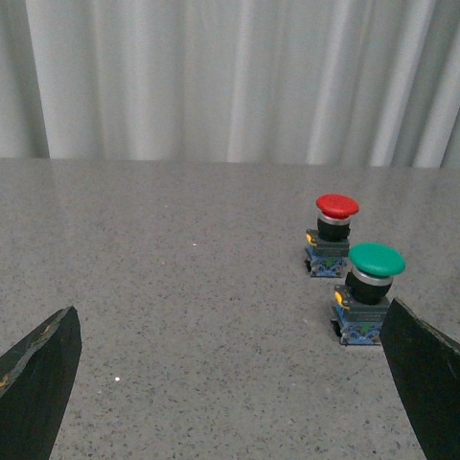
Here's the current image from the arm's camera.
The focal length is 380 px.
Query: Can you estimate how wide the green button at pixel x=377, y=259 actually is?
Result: Approx. 3.6cm
